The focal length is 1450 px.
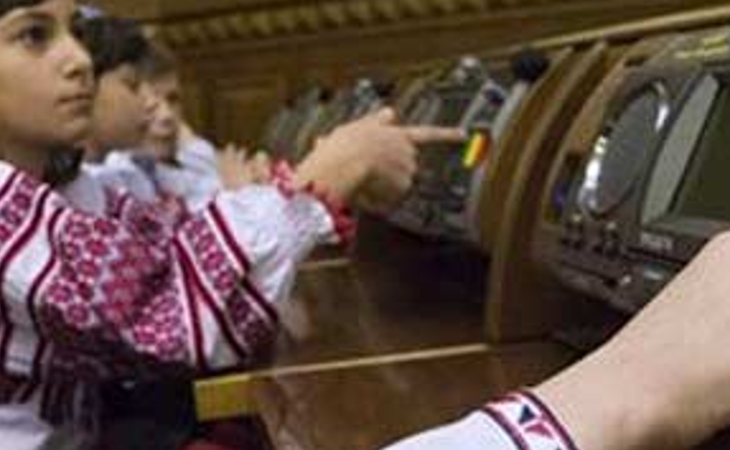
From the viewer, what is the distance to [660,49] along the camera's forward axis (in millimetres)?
1054

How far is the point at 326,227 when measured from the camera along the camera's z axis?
1366 millimetres

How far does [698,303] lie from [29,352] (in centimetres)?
87

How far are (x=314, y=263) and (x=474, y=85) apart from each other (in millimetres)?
552

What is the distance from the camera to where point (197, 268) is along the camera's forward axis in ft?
4.23

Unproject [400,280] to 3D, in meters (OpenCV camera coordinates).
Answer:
(0.04, 0.06, 1.66)

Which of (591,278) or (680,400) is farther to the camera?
(591,278)

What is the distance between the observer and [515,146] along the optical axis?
126cm

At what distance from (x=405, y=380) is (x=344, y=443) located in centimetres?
18

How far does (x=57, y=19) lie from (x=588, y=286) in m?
0.86

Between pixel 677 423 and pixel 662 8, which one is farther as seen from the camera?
pixel 662 8

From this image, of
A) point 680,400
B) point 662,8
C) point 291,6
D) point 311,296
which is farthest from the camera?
point 291,6

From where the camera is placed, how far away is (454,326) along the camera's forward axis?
4.28 feet

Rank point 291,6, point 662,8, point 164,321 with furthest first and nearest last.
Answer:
point 291,6, point 662,8, point 164,321

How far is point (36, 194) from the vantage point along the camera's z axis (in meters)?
1.32

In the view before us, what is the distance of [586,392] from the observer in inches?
25.0

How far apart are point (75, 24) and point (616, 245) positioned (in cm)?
102

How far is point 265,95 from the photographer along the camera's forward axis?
405 cm

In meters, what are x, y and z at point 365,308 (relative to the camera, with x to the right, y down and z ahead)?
(0.00, 0.08, 1.46)

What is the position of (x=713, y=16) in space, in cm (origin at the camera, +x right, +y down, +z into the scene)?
(25, -15, 105)

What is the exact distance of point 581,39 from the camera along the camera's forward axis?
1309 millimetres

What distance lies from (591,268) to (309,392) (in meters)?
0.23

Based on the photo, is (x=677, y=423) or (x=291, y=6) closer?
(x=677, y=423)
